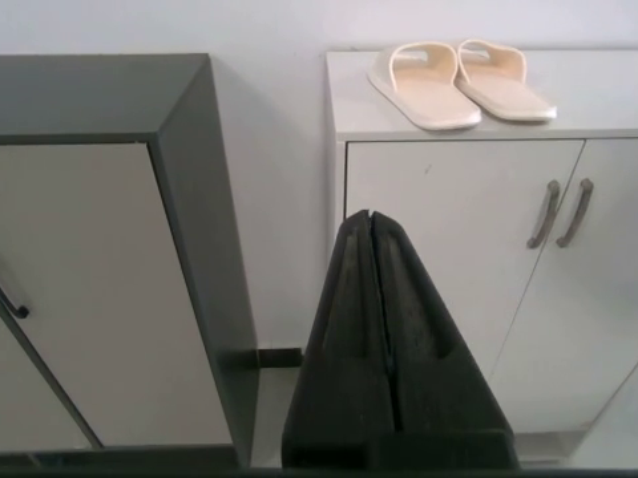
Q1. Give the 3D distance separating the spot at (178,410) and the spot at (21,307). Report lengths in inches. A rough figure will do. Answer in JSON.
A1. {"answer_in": 10}

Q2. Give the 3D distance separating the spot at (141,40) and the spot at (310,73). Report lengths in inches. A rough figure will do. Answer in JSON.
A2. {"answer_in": 8}

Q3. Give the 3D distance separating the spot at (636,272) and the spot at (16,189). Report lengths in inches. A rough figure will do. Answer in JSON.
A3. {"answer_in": 24}

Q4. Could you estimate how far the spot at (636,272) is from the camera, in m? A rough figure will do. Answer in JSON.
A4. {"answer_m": 0.44}

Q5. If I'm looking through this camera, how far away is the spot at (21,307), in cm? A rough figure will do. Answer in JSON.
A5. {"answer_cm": 47}

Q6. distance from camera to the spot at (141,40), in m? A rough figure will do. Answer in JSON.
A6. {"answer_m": 0.54}

